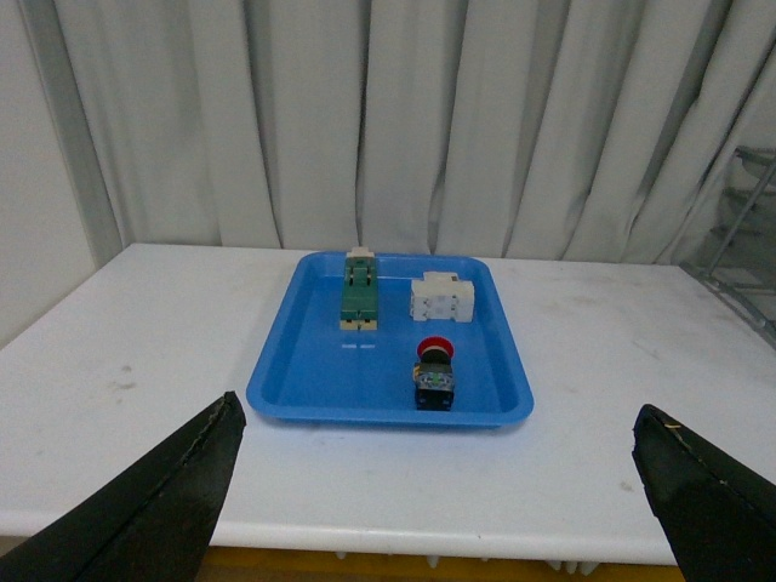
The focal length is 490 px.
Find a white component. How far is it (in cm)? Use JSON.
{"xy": [440, 296], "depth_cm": 58.9}
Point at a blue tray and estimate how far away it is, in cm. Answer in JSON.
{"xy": [319, 372], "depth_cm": 51.6}
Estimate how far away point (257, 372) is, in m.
0.461
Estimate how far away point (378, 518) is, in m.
0.372
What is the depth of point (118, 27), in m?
0.575
